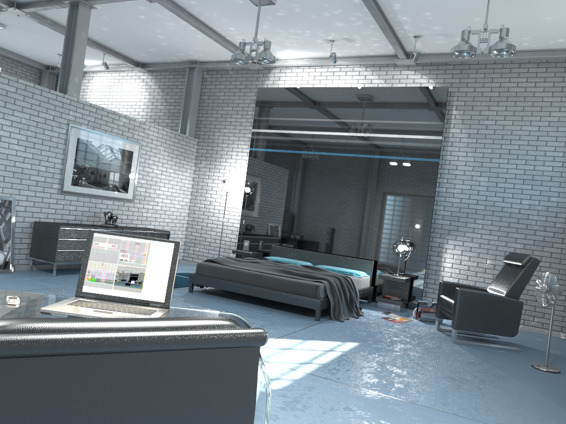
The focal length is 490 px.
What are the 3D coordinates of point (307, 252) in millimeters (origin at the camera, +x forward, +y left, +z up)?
(8250, -414, -684)

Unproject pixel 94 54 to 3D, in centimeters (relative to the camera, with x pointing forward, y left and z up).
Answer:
(1006, 387, 324)

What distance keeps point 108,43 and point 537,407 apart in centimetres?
893

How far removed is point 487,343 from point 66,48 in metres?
6.96

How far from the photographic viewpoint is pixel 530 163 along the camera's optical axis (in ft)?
23.4

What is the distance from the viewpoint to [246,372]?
0.78m

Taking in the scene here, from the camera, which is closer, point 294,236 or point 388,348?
point 388,348

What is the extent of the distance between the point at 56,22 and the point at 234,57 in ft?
13.3

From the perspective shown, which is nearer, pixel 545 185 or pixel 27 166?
pixel 27 166

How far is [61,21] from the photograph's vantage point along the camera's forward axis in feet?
27.4

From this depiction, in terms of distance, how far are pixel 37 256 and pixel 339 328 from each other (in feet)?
13.6

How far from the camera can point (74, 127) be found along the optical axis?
7.11 m

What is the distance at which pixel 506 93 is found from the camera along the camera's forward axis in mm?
7331

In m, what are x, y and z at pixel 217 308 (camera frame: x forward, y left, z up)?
(5.78, 0.77, -1.14)

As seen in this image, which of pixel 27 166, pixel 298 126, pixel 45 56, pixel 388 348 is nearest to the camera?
pixel 388 348

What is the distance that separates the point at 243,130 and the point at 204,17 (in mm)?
2415

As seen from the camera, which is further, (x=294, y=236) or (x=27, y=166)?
(x=294, y=236)

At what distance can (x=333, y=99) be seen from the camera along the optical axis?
8.40m

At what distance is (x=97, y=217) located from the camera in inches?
303

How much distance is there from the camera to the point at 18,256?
657 cm

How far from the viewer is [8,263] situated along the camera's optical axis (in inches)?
248

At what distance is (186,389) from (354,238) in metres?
7.45

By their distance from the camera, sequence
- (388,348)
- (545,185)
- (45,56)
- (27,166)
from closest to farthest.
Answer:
1. (388,348)
2. (27,166)
3. (545,185)
4. (45,56)
